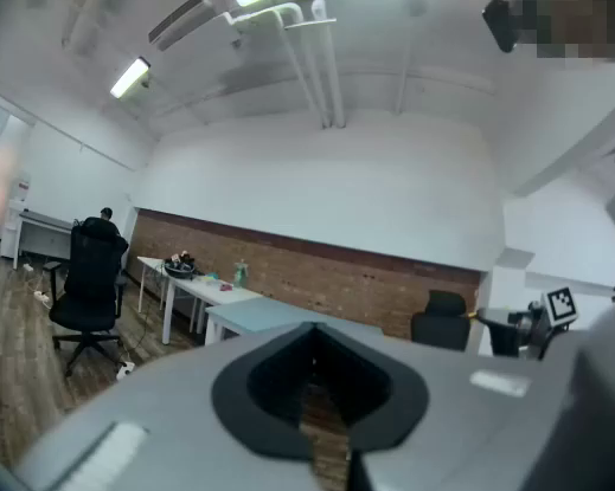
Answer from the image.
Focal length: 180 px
Prompt: Compute the depth difference, point (184, 200) minus point (356, 96). Answer in m. Roughly is fine. Answer in JSON.
Response: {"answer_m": 0.6}

Prompt: Camera distance of point (388, 291)? Answer in m. Roughly is fine. Answer in JSON.
Response: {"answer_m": 1.5}

Prompt: How far into the scene is point (222, 204), counting from the camera? Answer in m. Roughly is fine. Answer in JSON.
Response: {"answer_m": 2.0}

Prompt: What's the distance from my viewpoint to point (407, 192)? Answer in m. Roughly is fine. Answer in JSON.
Response: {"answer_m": 1.5}

Prompt: What's the camera depth reading for point (306, 290)? Answer in m. Roughly is fine. Answer in JSON.
Response: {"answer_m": 1.7}

